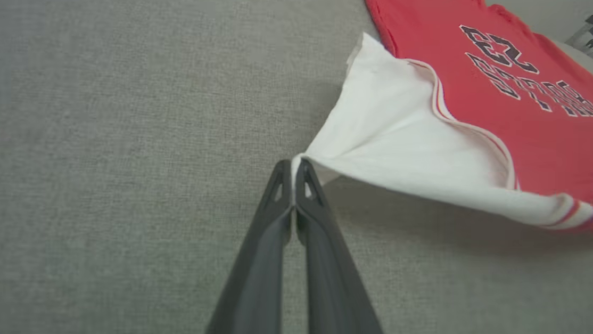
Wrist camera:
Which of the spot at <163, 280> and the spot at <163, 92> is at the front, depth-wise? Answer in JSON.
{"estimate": "spot at <163, 280>"}
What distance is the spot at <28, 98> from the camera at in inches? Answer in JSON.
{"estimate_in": 5.0}
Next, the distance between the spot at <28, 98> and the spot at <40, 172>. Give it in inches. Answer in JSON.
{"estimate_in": 1.9}
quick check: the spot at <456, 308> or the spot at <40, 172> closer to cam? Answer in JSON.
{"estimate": "spot at <40, 172>"}
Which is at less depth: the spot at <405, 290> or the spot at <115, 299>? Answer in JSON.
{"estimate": "spot at <115, 299>"}
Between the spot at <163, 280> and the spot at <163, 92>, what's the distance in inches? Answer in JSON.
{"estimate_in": 4.1}
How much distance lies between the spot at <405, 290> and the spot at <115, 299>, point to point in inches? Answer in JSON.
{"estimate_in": 5.7}
